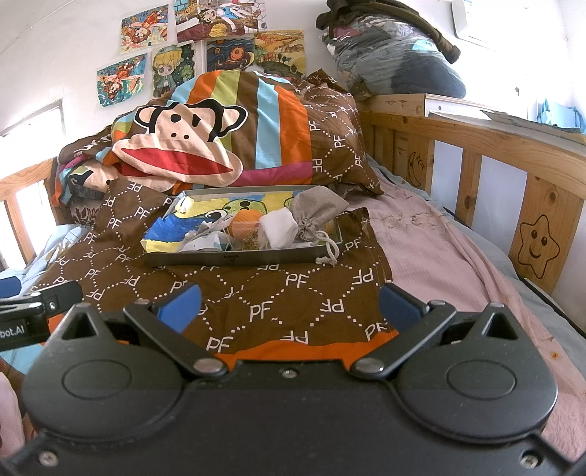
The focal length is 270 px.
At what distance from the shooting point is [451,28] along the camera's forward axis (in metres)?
1.155

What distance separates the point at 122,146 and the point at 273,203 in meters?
0.439

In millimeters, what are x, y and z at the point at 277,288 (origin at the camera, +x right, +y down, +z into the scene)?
(-27, 95, 400)

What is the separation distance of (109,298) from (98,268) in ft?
0.350

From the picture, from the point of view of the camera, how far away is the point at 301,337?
0.319 meters

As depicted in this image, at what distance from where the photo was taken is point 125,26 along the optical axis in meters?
1.127

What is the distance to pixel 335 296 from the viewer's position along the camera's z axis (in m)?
0.379

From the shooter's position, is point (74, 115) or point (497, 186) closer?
point (497, 186)

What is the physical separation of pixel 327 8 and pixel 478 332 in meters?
1.664

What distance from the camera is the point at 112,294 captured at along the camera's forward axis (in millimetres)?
377

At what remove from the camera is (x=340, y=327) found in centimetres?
33.0

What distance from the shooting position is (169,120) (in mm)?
678

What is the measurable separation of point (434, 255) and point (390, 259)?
0.077 meters

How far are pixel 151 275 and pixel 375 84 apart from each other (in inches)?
41.65

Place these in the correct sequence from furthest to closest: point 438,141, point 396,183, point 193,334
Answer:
point 396,183, point 438,141, point 193,334

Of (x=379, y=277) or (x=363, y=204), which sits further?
(x=363, y=204)

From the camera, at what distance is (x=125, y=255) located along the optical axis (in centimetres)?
48.6

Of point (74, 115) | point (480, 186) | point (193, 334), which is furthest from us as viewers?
point (74, 115)

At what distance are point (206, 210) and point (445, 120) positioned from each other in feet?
2.065

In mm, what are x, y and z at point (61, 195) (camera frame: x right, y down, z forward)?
(-667, -82, 565)

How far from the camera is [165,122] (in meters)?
0.671

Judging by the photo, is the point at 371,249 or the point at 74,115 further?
the point at 74,115

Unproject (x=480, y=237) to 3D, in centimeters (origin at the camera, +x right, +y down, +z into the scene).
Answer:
(35.9, 2.5, 44.1)
